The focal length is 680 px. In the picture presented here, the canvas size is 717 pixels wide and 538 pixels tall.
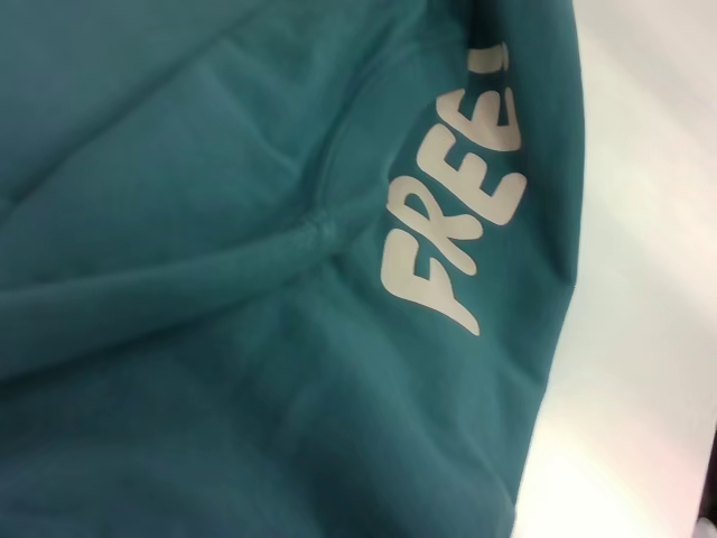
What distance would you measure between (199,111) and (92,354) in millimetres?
92

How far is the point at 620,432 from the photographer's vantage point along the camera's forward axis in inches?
11.24

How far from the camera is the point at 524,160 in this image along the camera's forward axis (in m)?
0.317

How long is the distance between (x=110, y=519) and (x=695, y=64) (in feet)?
1.694

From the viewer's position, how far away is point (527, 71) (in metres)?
0.315

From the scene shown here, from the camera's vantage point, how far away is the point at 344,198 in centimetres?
23.9

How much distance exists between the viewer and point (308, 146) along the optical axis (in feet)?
0.816

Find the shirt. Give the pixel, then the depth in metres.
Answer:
(225, 281), 0.195 metres

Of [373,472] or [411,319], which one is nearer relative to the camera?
[373,472]

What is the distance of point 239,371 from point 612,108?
322mm

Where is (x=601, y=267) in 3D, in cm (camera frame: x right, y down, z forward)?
(12.2, -0.3, 33.4)

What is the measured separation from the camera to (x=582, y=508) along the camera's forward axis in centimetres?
25.6

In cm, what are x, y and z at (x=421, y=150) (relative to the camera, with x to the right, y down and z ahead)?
(3.0, -5.2, 29.0)

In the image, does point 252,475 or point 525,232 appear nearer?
point 252,475

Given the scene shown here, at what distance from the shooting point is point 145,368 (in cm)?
18.1

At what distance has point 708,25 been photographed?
56.2cm

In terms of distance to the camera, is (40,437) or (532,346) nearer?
(40,437)

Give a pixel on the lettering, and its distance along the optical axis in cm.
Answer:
(444, 229), 27.4 cm

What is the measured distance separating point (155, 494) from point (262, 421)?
0.112 feet
